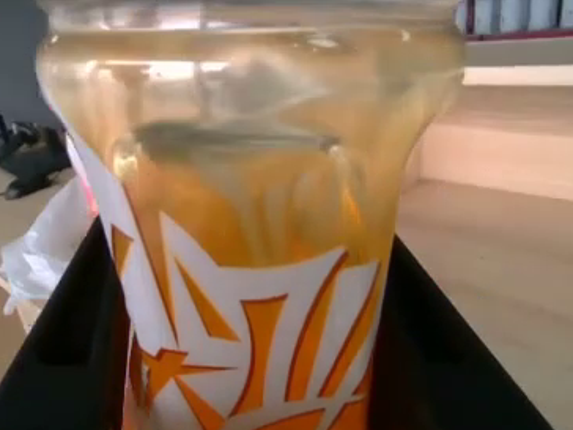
Operator: please estimate depth for the surface at (334, 237)
Measure in millimetres.
Robot: 78 millimeters.
Operator: If I'm looking through this camera, how far away is the surface at (221, 170)? Measure in millimetres.
Robot: 71 millimeters.
Operator: Measure how far the surface at (449, 222) and the surface at (221, 170) are from each other. Measure in millimetres.
Robot: 609 millimeters.
